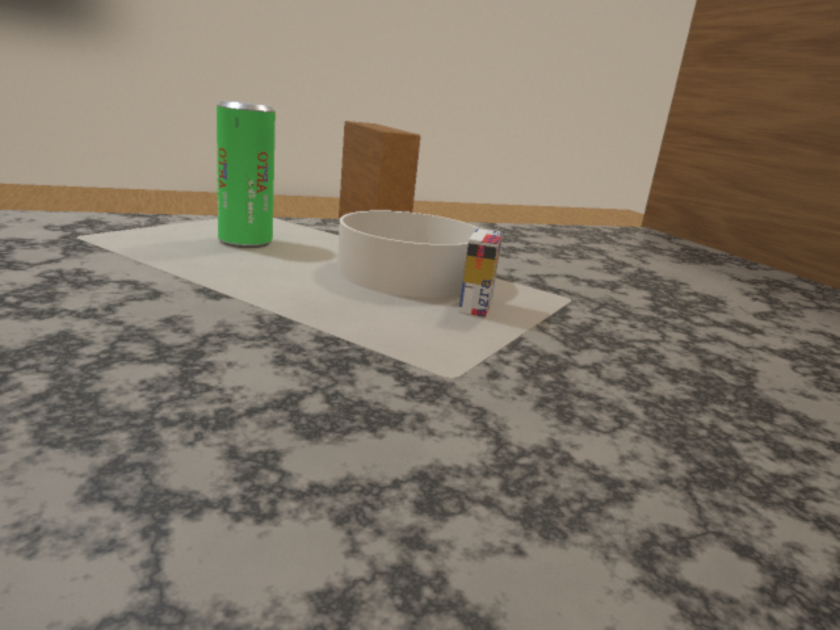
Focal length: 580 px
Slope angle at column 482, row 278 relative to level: 90°
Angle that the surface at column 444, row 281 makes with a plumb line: 1°
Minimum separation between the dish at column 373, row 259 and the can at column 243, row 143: 81 mm
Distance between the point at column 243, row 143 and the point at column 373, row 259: 173 mm
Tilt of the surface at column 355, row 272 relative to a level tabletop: 89°
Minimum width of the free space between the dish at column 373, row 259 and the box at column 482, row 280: 5 mm
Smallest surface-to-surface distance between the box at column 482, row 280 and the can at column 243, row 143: 215 mm
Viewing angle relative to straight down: 70°
